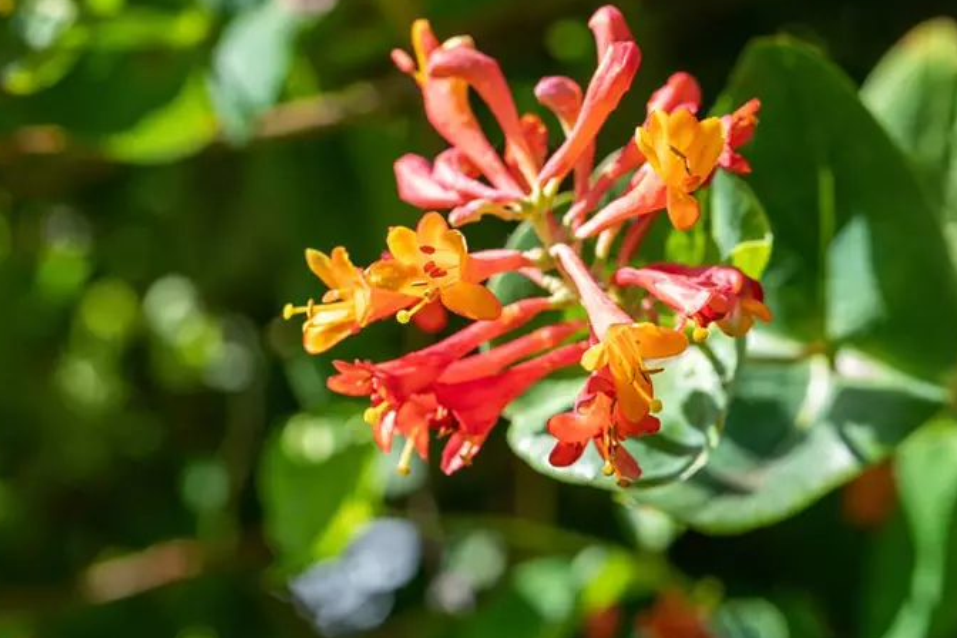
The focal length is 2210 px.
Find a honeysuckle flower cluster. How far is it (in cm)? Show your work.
Position in the image: (558, 267)
Edge pixels: (383, 446), (687, 74)
Apparent size = sqrt((687 - 383)**2 + (446 - 74)**2) = 480 px
Actual size ~ 8.0 cm
Depth = focal length * actual size / apparent size = 2210 * 8.0 / 480 = 36.8 cm
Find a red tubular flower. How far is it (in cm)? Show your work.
Position in the image: (425, 361)
Edge pixels: (336, 392), (550, 304)
Apparent size = sqrt((550 - 336)**2 + (392 - 304)**2) = 231 px
Actual size ~ 3.8 cm
Depth = focal length * actual size / apparent size = 2210 * 3.8 / 231 = 36.4 cm
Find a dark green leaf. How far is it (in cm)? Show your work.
Position in the image: (843, 220)
Edge pixels: (761, 40), (920, 376)
Apparent size = sqrt((920 - 761)**2 + (376 - 40)**2) = 372 px
Actual size ~ 7.1 cm
Depth = focal length * actual size / apparent size = 2210 * 7.1 / 372 = 42.2 cm
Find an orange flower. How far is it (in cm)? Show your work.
Position in the image: (704, 295)
Edge pixels: (615, 272), (772, 315)
Apparent size = sqrt((772 - 615)**2 + (315 - 272)**2) = 163 px
Actual size ~ 2.6 cm
Depth = focal length * actual size / apparent size = 2210 * 2.6 / 163 = 35.3 cm
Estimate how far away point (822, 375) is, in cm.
42.7
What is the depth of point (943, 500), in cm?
45.5
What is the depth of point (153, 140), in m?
0.510
